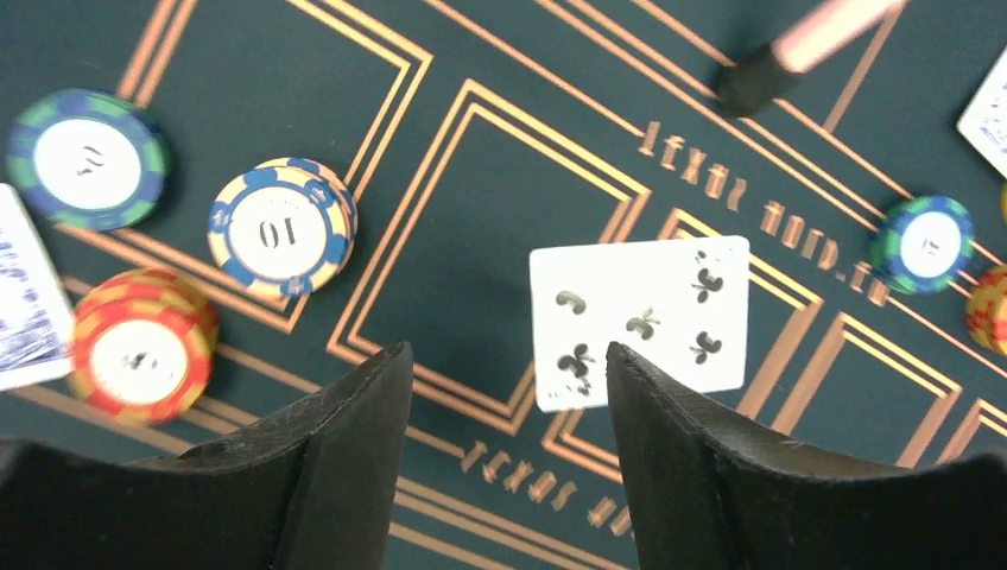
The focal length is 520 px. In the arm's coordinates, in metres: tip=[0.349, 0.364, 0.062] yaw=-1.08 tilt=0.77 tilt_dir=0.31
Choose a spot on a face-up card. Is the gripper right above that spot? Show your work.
Face-up card: at (36, 315)
Spot straight below the gripper: (485, 353)
Gap right in the image ≈ -0.147 m
Gap up in the image ≈ 0.017 m
Image right, in the arm's axes = (cos(yaw), sin(yaw)) = (cos(-1.08), sin(-1.08)) = (0.471, -0.882)
Image up, in the arm's axes = (-sin(yaw), cos(yaw)) = (0.882, 0.471)
Move = gap right * image right + gap up * image up = -0.147 * (0.471, -0.882) + 0.017 * (0.882, 0.471) = (-0.054, 0.138) m
New position = tip + move = (0.349, 0.364) + (-0.054, 0.138) = (0.295, 0.502) m
Length of the move = sqrt((-0.054)^2 + 0.138^2) = 0.148 m
Lined up (within 0.02 m)? 0.148 >= 0.02, so no
